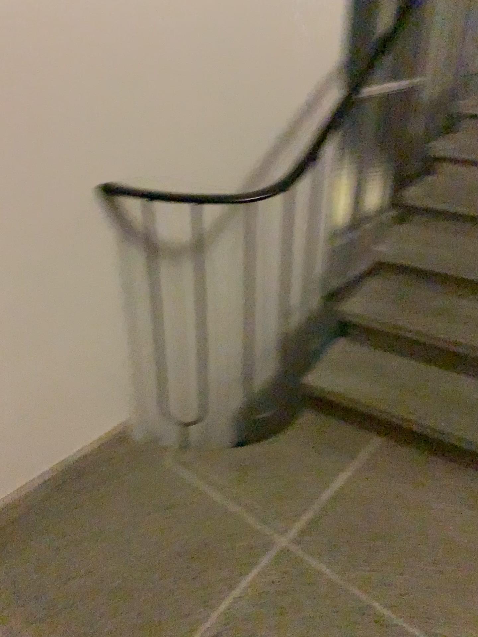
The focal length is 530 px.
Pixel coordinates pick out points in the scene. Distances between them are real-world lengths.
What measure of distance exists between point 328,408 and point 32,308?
1147 mm

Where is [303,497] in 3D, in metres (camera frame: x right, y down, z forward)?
(0.21, 0.59, 1.68)

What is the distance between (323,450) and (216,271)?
2.56 ft

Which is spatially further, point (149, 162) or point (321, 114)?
point (321, 114)

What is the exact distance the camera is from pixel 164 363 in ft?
6.59

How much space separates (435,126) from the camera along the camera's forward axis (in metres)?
2.88

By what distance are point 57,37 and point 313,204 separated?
1.48 m

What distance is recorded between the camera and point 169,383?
207cm

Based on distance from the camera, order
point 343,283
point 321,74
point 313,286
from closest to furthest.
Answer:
point 321,74, point 343,283, point 313,286

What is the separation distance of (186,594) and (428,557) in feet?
2.25

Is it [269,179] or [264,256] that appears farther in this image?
[264,256]

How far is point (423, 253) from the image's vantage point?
7.73 feet

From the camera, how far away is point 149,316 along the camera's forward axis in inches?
73.2

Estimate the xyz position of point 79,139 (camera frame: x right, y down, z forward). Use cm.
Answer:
(-42, -46, 142)

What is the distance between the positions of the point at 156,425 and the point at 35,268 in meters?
0.89

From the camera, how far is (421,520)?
162 cm

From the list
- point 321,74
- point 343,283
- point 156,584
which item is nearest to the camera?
point 156,584

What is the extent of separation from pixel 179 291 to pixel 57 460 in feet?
2.32

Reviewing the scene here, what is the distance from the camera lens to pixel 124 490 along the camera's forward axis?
1701mm

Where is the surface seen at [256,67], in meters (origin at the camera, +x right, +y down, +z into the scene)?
(0.07, -0.87, 1.88)

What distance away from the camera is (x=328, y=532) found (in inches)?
61.9

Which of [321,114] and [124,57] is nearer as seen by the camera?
[124,57]

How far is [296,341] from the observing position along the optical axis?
9.18 feet
